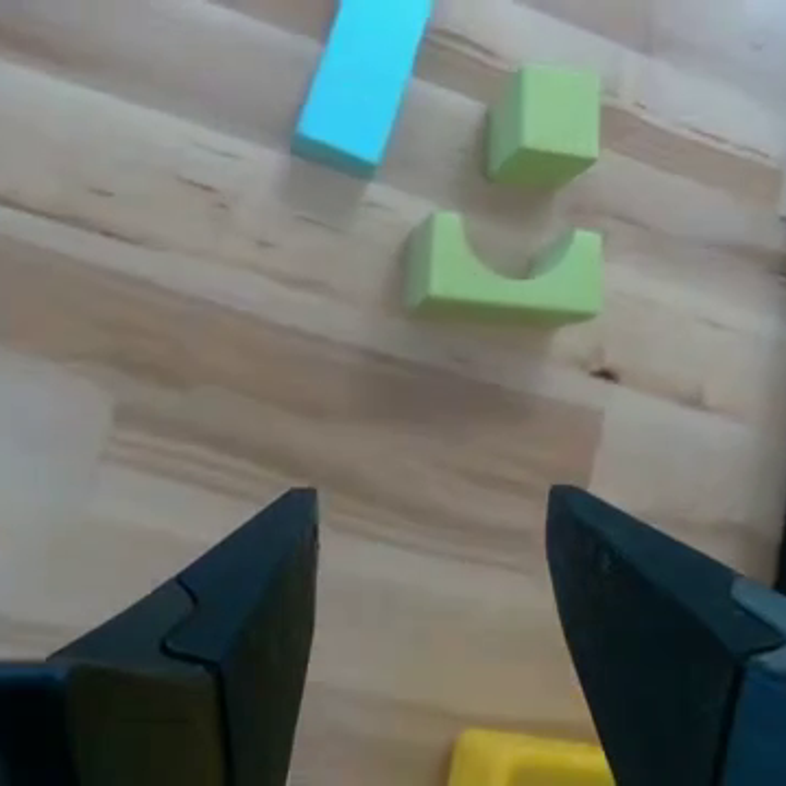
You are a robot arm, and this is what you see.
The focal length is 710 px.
Q1. What should the robot do to move the green arch block at (505, 298) to where the teal bar at (365, 81) is? Give the distances along the camera's left/right, up/down and forward/back.
Options: 46 mm to the right; 75 mm down; 7 mm forward | 46 mm to the right; 75 mm up; 7 mm forward | 46 mm to the left; 75 mm down; 7 mm forward | 46 mm to the left; 75 mm up; 7 mm forward
A1. 46 mm to the left; 75 mm up; 7 mm forward

Q2. Tell me whether the green cube at (544, 121) needs to go down or up in the image to reach the green arch block at (505, 298).
Options: up | down
A2. down

Q3. To place the green cube at (544, 121) at the teal bar at (365, 81), which direction across the image would it travel, left or right?
Options: right | left
A3. left

Q4. Is the green cube at (544, 121) narrow enough to be grasped by fingers that can open only to 87 mm?
Options: No | Yes
A4. Yes

